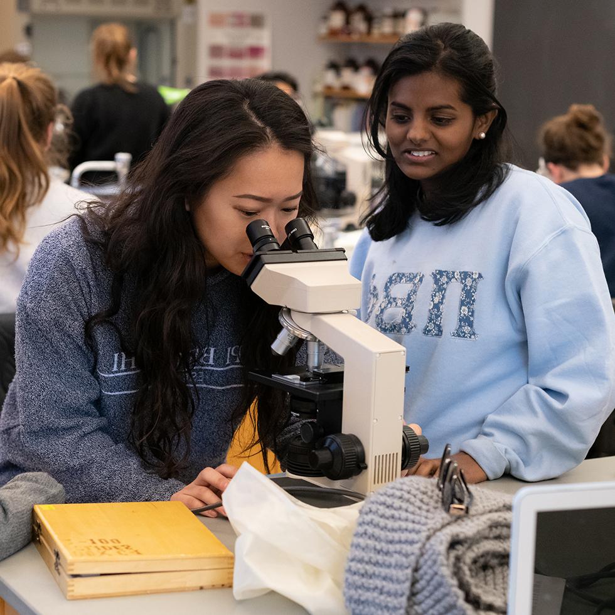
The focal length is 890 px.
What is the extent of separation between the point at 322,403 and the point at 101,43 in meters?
3.93

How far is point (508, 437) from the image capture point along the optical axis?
4.37 feet

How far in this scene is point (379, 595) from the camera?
0.85 metres

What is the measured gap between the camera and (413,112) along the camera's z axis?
1.49 m

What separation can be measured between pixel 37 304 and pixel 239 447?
1.49ft

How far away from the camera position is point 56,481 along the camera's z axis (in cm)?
123

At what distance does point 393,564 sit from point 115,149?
13.8 feet

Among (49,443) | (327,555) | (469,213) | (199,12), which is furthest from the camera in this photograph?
(199,12)

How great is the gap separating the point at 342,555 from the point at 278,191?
1.75 ft

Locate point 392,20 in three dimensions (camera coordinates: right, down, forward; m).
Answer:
(0.59, -2.00, 6.24)

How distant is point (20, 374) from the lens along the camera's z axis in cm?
129

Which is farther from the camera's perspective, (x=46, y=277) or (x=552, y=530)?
(x=46, y=277)

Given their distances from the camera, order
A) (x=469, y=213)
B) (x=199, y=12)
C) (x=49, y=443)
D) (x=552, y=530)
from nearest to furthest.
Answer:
(x=552, y=530)
(x=49, y=443)
(x=469, y=213)
(x=199, y=12)

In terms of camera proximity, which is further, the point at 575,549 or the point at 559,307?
the point at 559,307

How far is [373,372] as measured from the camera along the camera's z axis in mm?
1026

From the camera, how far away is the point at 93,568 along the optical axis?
0.96 m

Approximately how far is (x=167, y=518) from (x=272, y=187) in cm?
47

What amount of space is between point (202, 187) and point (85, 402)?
0.35 metres

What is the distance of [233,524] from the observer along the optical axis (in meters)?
0.99

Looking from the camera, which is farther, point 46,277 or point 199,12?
point 199,12

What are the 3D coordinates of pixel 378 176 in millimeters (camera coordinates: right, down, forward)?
(301, -556, 3779)

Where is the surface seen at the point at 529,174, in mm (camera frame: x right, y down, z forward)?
(368, -219, 1478)

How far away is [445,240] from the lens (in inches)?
59.8
